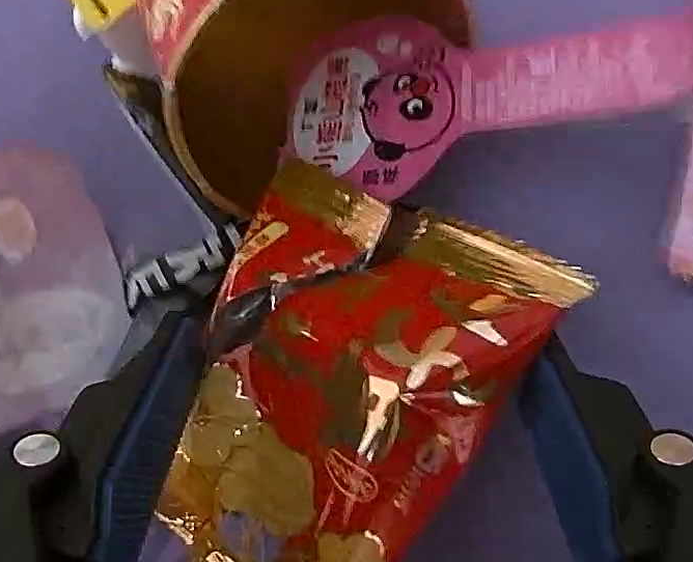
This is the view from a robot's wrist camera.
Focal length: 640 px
Along the viewing direction, how far away is the point at (15,242)? Round it. Reply in plain English. Answer: From the lens, the point at (15,242) is about 16cm away.
I want to know how far the point at (556,64) is from the camera. Round it. Reply in plain English. Answer: From where the picture was taken, the point at (556,64) is about 13cm away.
The point at (533,513) is how far from the camera? Round it. Reply in plain English. Answer: The estimated depth of the point at (533,513) from the camera is 12cm.
The point at (111,304) or the point at (221,178): which one is nearer the camera? Reply in plain English. Answer: Between the point at (221,178) and the point at (111,304), the nearer to the camera turns out to be the point at (221,178).
What's the straight distance from the point at (533,513) over to the point at (221,178)? Round it. Reply in plain English. Answer: The distance from the point at (533,513) to the point at (221,178) is 10cm.
